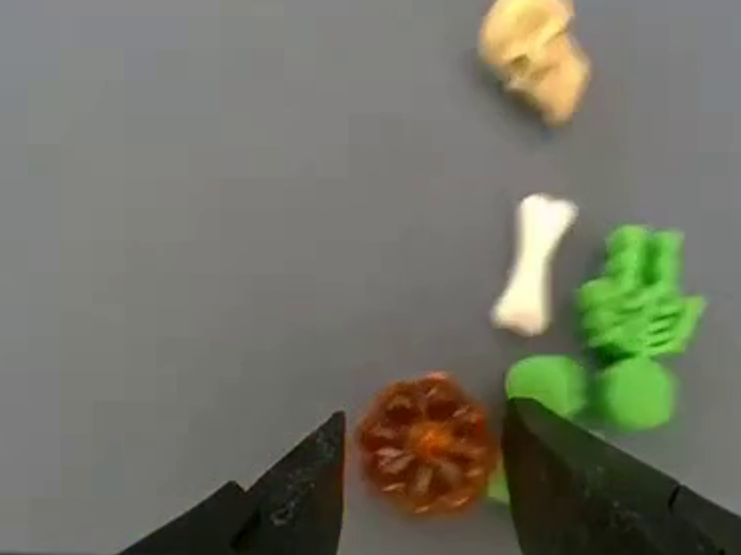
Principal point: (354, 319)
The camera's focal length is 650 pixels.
Give the white bone's coordinates in the camera frame, in centimeters, with axes x right, y up, z backward.
3.0, 0.9, -11.2
Estimate where the orange pumpkin is relative to the camera in 3D, returning x, y, z in centimeters with axes x right, y up, z backward.
1.1, -2.0, -10.6
What translation vector, in centimeters, points from the camera to the green skeleton? Axes: x right, y up, z backward.
4.7, 0.1, -10.8
